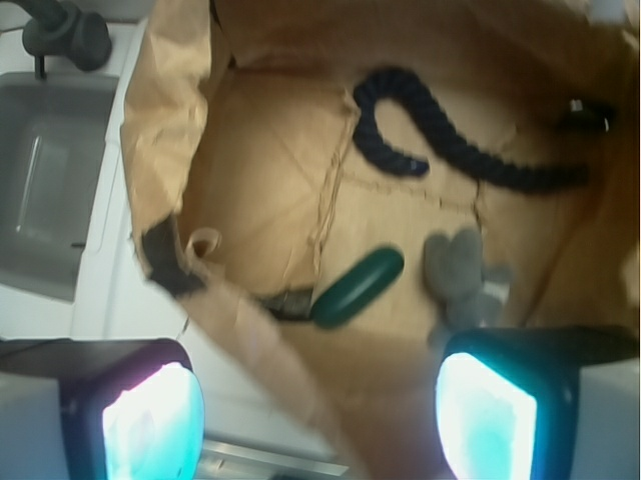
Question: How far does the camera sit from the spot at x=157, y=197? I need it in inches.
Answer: 4.4 in

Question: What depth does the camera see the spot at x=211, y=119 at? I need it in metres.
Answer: 0.228 m

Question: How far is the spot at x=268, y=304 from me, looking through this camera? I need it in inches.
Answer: 8.5 in

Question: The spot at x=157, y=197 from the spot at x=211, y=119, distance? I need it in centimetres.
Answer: 13.7 cm

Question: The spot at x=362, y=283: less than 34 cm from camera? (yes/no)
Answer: yes

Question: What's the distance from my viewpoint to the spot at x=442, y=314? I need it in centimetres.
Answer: 22.1 cm

